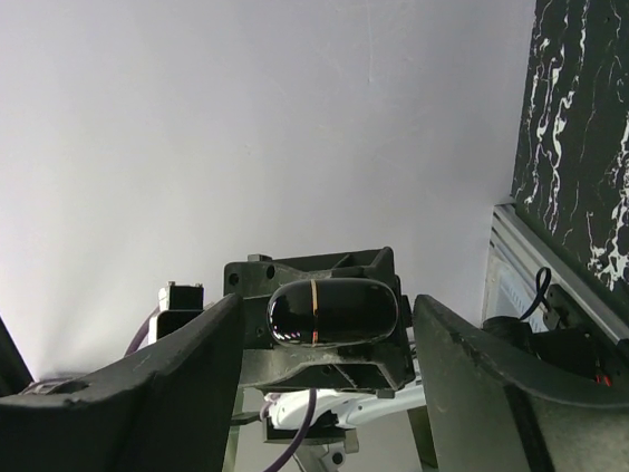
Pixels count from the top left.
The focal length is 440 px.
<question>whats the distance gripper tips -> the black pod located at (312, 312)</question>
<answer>Roughly 1.4 centimetres.</answer>
